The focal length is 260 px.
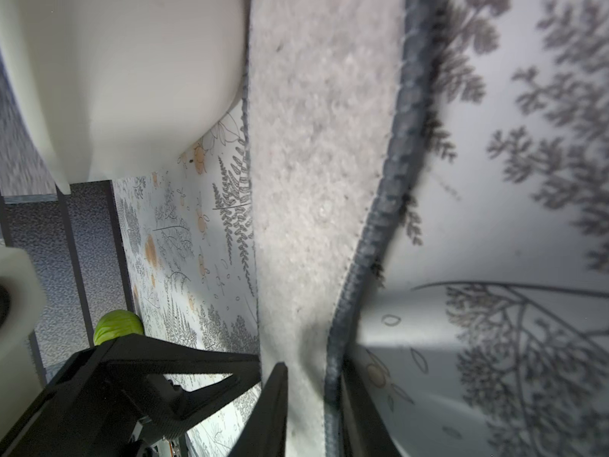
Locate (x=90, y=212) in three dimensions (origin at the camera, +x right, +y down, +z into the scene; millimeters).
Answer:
(-509, -36, 620)

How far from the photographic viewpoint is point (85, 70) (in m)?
0.08

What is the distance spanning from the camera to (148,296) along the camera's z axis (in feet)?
1.45

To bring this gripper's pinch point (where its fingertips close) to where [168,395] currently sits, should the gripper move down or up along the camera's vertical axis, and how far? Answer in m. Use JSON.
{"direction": "down", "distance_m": 0.036}

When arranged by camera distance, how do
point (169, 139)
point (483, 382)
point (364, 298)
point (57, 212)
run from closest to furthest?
point (483, 382), point (364, 298), point (169, 139), point (57, 212)

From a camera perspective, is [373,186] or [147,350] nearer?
[373,186]

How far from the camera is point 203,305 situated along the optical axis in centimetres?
21.8

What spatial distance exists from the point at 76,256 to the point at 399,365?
773 mm

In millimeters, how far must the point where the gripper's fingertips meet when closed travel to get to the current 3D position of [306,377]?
13

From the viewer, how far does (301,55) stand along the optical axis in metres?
0.08

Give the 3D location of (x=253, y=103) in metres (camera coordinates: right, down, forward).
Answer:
(-0.019, -0.045, 0.099)

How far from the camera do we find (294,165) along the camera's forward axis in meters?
0.09

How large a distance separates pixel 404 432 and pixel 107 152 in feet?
0.51

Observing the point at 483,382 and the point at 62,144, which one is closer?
the point at 483,382

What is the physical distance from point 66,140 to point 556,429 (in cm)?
16.0

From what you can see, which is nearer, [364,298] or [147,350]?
[364,298]

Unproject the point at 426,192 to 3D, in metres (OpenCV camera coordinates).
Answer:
(0.031, -0.008, 0.064)

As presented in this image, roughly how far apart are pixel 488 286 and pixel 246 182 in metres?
0.11

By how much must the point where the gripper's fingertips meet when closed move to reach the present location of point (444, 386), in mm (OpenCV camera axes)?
(35, -12, -27)

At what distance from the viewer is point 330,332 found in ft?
0.30

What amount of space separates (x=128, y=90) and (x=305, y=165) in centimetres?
6.7

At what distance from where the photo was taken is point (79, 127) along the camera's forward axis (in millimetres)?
92

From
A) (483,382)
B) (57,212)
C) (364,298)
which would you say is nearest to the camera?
(483,382)

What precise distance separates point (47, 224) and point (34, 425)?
671 mm

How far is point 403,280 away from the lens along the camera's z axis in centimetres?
7.2

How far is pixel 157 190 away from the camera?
0.906 ft

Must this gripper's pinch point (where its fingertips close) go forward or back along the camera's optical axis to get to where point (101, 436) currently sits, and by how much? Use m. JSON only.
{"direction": "forward", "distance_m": 0.028}
